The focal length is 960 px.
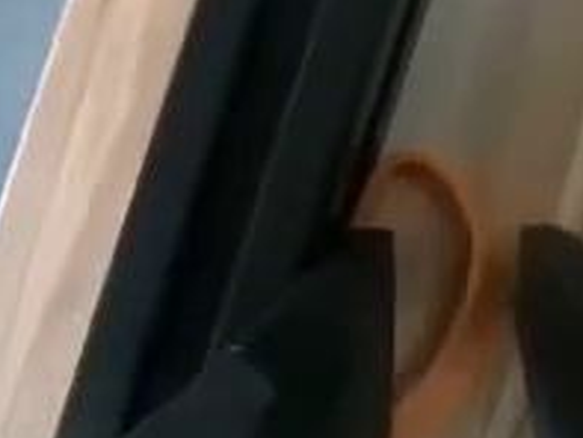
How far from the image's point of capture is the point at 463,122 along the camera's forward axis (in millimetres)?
98

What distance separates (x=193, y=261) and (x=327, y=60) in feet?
0.072

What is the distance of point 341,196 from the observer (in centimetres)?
9.6

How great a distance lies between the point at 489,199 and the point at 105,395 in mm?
42

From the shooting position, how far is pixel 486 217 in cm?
9.9

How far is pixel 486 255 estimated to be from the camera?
99mm

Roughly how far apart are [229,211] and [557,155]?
3.4 cm

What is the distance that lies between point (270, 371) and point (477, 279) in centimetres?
3.4

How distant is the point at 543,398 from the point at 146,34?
0.052m

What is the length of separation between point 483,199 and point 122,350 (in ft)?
0.126

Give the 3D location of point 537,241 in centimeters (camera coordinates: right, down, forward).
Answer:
(2.5, 0.2, 9.8)

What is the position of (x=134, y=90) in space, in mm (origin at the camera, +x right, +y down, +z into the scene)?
(-15, -12, 92)

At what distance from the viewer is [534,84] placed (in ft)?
0.315

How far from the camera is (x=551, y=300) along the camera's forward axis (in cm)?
8.9

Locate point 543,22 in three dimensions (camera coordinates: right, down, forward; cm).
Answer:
(2.6, -2.0, 9.5)

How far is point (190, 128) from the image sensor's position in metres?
0.087

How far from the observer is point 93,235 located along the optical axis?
0.306ft

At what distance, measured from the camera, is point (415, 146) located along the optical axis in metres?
0.100
